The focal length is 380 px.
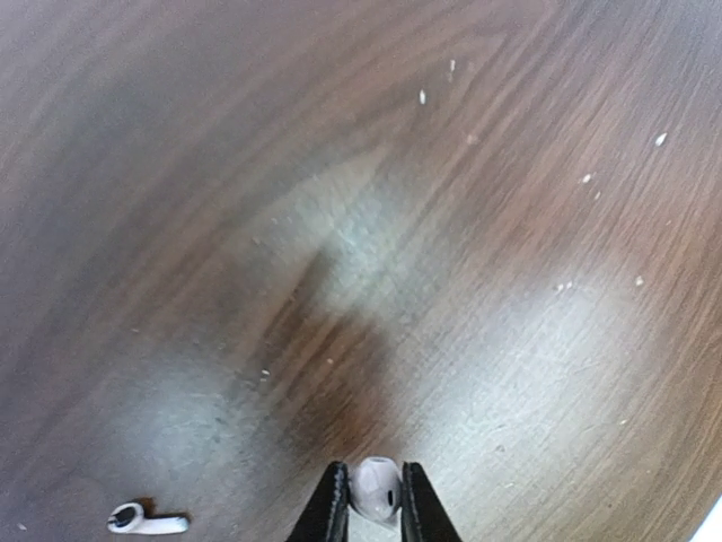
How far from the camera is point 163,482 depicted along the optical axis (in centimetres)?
11.9

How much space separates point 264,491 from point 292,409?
1.39 inches

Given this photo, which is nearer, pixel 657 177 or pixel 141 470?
pixel 141 470

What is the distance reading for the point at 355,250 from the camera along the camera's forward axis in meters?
0.129

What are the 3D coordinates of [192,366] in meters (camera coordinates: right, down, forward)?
(-0.064, 0.030, 0.123)

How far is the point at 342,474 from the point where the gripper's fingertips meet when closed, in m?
0.013

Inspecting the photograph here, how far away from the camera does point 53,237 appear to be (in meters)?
0.122

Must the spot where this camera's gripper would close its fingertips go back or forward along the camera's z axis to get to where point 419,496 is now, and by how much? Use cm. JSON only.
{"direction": "back", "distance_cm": 1.9}

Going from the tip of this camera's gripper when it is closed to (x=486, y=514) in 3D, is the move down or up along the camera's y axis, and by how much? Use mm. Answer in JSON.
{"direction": "down", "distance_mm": 38}

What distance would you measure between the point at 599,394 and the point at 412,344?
8.3cm

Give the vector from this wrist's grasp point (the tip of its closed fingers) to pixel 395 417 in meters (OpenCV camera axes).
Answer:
(0.007, -0.006, 0.033)

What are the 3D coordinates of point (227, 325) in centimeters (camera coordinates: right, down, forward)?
(-5.0, 1.5, 12.5)

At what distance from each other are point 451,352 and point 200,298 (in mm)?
90

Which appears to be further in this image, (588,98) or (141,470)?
(588,98)

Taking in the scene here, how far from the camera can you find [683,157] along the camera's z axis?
0.142m

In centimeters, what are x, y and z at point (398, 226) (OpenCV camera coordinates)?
(1.0, -1.9, 13.1)

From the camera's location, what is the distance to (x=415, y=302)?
129mm

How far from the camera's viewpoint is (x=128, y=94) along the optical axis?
12.8 centimetres

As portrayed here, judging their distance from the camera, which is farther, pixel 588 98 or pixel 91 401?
pixel 588 98

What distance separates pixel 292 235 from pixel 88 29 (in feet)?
0.541

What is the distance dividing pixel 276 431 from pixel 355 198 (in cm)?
8.6

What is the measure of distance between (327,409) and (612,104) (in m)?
0.181

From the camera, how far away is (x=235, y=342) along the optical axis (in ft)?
0.409

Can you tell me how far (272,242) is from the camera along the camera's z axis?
128 mm

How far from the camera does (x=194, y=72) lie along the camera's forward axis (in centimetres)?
13.0
